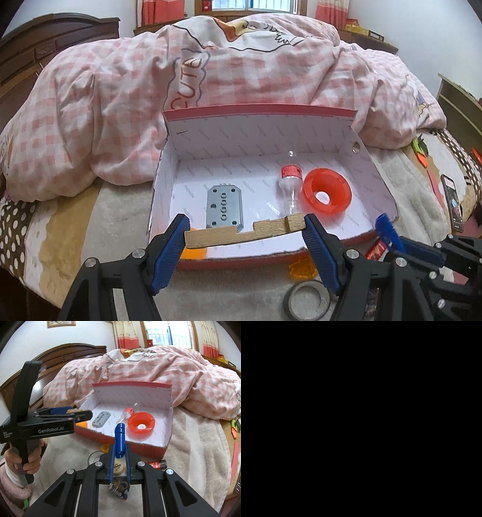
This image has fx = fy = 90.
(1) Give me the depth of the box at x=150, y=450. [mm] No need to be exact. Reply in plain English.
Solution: Along the camera's viewing axis, the box at x=150, y=450 is 160 mm out.
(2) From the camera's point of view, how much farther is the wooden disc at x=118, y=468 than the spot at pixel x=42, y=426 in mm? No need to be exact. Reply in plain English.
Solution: Compared with the spot at pixel x=42, y=426, the wooden disc at x=118, y=468 is farther from the lens by 89 mm.
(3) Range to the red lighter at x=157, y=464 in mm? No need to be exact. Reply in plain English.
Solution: Seen from the camera, the red lighter at x=157, y=464 lies at a depth of 159 mm.
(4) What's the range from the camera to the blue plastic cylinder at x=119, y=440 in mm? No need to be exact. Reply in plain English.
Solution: The blue plastic cylinder at x=119, y=440 has a depth from the camera of 119 mm.
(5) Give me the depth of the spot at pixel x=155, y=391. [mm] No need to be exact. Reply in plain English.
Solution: The camera is separated from the spot at pixel x=155, y=391 by 239 mm.
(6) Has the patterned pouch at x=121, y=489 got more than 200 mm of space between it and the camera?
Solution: no
